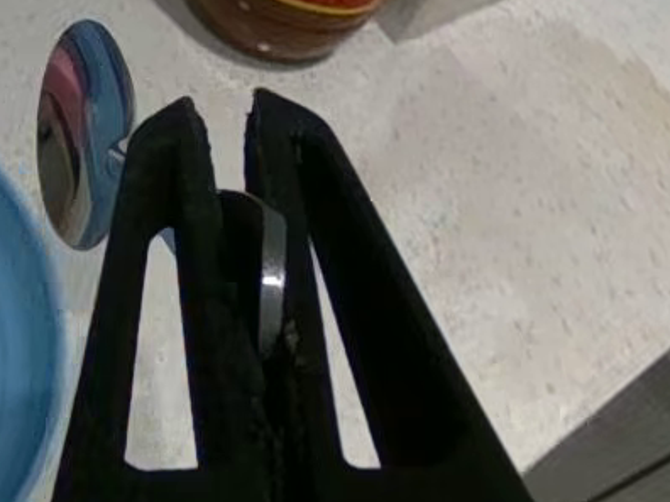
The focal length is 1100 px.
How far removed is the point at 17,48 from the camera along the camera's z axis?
40.6 cm

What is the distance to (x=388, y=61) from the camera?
49.5cm

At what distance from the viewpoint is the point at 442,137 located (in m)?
0.485

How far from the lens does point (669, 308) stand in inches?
19.31

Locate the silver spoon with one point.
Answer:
[83, 134]

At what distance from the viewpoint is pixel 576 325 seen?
0.459 metres

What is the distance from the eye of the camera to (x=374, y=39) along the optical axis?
0.499m

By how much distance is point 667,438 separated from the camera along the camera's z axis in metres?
0.577
